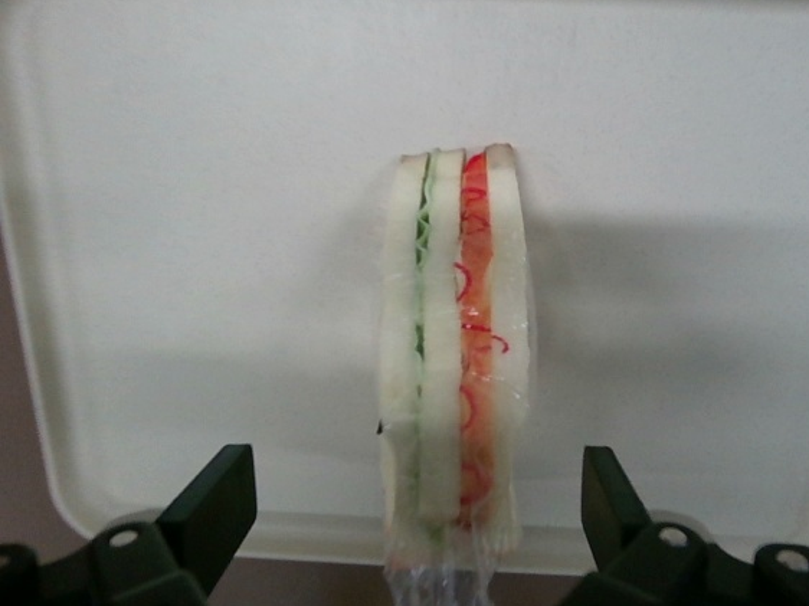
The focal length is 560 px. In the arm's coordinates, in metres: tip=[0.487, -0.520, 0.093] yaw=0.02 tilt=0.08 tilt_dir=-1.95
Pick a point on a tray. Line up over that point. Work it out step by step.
Tray: at (212, 112)
Spot straight below the gripper: (423, 454)
Error right in the picture ≈ -0.091 m
Error up in the picture ≈ 0.101 m
Picture right, in the arm's axes = (cos(yaw), sin(yaw)) = (cos(0.02), sin(0.02)) = (1.000, 0.020)
Picture up, in the arm's axes = (-sin(yaw), cos(yaw)) = (-0.020, 1.000)
Move = error right × picture right + error up × picture up = -0.091 × (1.000, 0.020) + 0.101 × (-0.020, 1.000) = (-0.093, 0.099) m
Goal = tip + move = (0.487, -0.520) + (-0.093, 0.099) = (0.394, -0.421) m
Distance to move = √((-0.093)² + 0.099²) = 0.136 m
Lined up before the move (within 0.02 m)? 0.136 ≥ 0.02, so no
